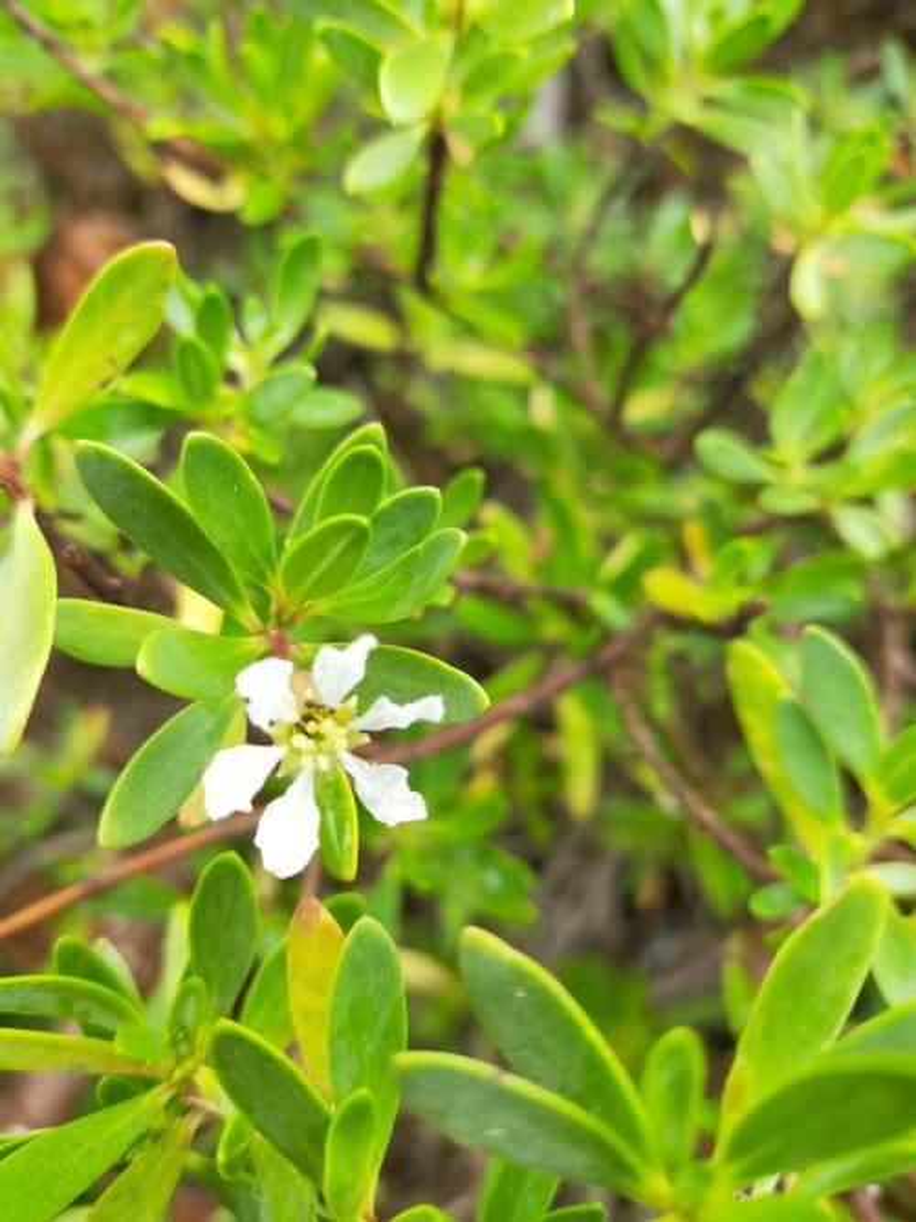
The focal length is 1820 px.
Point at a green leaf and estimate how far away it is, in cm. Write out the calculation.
Pixel: (810, 982)
Edges: (728, 1118), (876, 883)
Apparent span = sqrt((876 - 728)^2 + (1118 - 883)^2) = 278 px
True span: about 3.1 cm
Distance from the camera = focal length * true span / apparent span = 1820 * 3.1 / 278 = 20.3 cm
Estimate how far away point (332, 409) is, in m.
0.290
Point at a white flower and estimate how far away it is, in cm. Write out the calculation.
Pixel: (312, 748)
Edges: (255, 843), (376, 640)
Apparent span = sqrt((376 - 255)^2 + (843 - 640)^2) = 236 px
True span: about 2.8 cm
Distance from the camera = focal length * true span / apparent span = 1820 * 2.8 / 236 = 21.6 cm
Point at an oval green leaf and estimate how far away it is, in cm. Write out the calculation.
Pixel: (105, 330)
Edges: (33, 435), (167, 242)
Apparent span = sqrt((167 - 33)^2 + (435 - 242)^2) = 235 px
True span: about 3.0 cm
Distance from the camera = focal length * true span / apparent span = 1820 * 3.0 / 235 = 23.2 cm
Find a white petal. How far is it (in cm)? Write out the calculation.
Pixel: (290, 829)
Edges: (277, 876), (306, 772)
Apparent span = sqrt((306 - 277)^2 + (876 - 772)^2) = 108 px
True span: about 1.3 cm
Distance from the camera = focal length * true span / apparent span = 1820 * 1.3 / 108 = 21.9 cm
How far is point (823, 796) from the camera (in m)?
0.255
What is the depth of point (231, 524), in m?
0.222
